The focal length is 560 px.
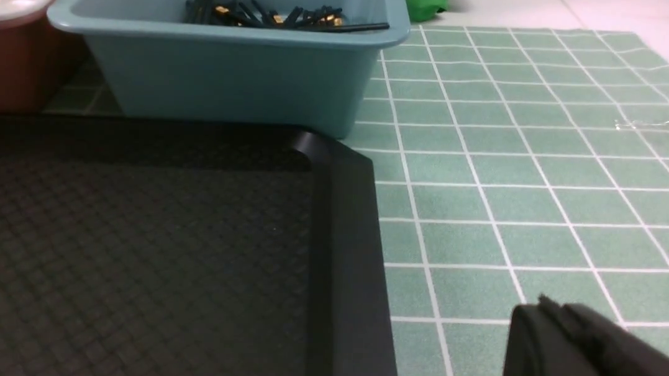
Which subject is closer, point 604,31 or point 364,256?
point 364,256

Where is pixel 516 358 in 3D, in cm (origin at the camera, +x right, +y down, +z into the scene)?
(3.2, 3.0, 9.7)

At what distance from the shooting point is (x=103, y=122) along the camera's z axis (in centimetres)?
40.4

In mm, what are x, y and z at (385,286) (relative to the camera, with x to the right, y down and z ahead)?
(24, 47, 268)

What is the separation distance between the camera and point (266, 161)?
39.3cm

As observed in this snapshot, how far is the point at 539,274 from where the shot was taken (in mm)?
313

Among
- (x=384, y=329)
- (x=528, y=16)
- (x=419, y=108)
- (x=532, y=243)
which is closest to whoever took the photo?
(x=384, y=329)

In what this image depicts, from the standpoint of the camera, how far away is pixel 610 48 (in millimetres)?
567

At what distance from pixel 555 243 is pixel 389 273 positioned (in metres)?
0.104

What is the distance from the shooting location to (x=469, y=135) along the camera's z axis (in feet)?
1.404

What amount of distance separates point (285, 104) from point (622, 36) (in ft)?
1.314

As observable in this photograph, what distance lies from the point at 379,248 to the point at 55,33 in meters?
0.312

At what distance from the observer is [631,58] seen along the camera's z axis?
0.549 m

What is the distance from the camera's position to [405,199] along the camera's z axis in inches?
14.38

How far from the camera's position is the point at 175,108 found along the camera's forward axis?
1.342 feet

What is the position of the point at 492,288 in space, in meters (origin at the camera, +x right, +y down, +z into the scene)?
(0.086, 0.055, 0.304)

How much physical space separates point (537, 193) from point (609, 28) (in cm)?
33.5

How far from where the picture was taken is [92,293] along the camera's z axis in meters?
0.293

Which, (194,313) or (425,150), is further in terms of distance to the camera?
(425,150)

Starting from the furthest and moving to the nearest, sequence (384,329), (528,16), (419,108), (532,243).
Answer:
(528,16) → (419,108) → (532,243) → (384,329)

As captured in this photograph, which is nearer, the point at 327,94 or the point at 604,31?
the point at 327,94

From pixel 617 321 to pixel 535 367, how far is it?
0.234 m

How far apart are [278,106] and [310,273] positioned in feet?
0.471
